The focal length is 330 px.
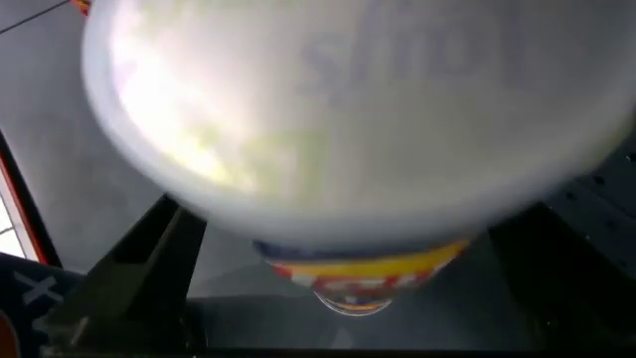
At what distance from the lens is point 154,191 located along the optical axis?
269mm

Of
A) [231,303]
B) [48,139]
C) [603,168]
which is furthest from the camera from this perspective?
[48,139]

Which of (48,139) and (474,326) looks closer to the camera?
(474,326)

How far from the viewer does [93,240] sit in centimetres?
25.1

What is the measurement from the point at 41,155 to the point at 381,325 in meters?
0.322

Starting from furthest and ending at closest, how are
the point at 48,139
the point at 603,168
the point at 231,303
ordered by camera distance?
1. the point at 48,139
2. the point at 231,303
3. the point at 603,168

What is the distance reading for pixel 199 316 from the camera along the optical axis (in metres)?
0.221

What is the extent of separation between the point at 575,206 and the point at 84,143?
1.275 feet

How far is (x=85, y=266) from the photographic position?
0.242 m

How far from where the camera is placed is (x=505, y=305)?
0.212 meters

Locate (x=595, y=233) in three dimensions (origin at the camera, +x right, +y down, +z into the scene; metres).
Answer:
(0.176, 0.031, 0.206)

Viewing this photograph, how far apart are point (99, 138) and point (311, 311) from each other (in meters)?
0.246

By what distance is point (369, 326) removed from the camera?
0.696 feet

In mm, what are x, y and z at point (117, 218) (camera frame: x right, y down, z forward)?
(-157, 28, 260)

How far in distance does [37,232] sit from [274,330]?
206mm

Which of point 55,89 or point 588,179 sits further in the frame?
point 55,89

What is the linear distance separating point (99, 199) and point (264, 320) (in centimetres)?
17.2

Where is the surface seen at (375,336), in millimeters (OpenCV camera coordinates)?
(38, 98, 209)

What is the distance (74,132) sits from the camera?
0.305 m

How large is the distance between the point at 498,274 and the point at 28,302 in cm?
24.4

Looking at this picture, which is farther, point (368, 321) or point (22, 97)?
point (22, 97)

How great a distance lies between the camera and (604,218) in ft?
0.642

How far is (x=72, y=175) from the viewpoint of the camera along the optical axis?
0.924ft
